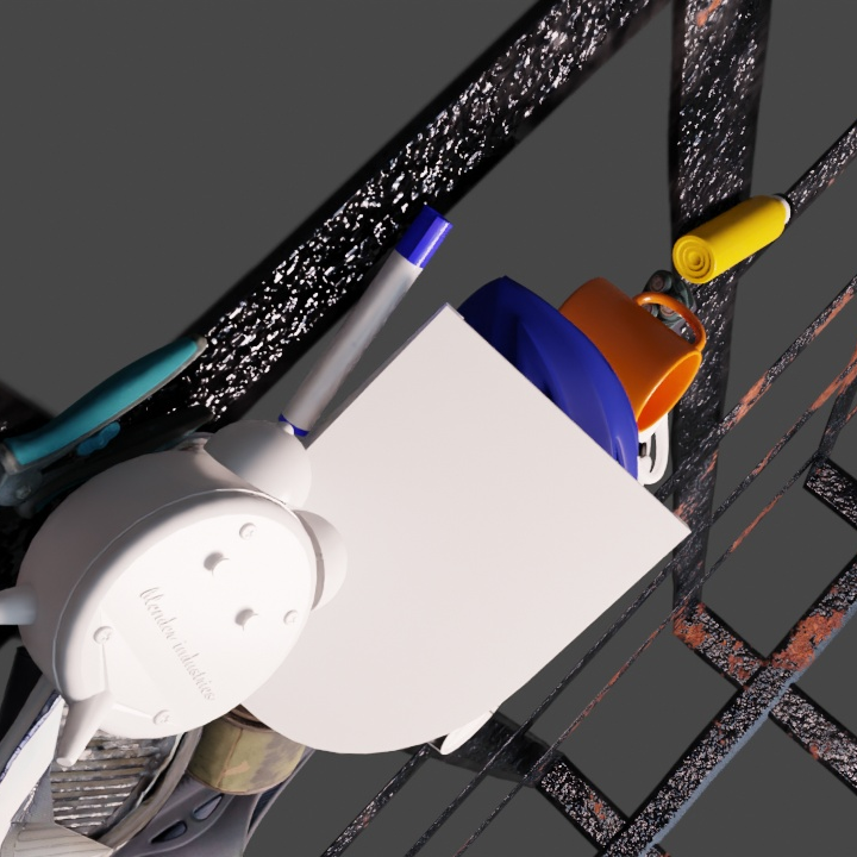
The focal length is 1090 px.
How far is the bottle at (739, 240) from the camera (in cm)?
94.1
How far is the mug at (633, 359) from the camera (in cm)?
83.2
